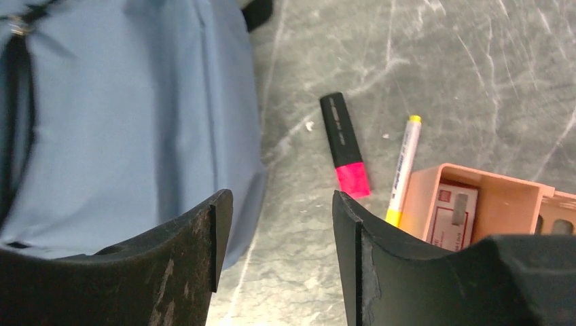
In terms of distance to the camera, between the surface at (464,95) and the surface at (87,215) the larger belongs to the surface at (464,95).
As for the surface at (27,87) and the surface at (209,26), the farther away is the surface at (27,87).
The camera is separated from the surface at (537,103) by 27cm.
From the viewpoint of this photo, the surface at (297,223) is 30cm away.
